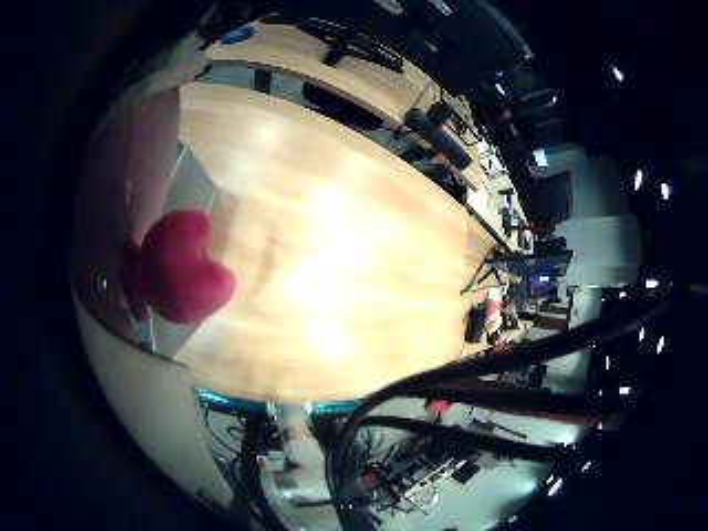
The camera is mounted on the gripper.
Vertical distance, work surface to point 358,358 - 0 centimeters.
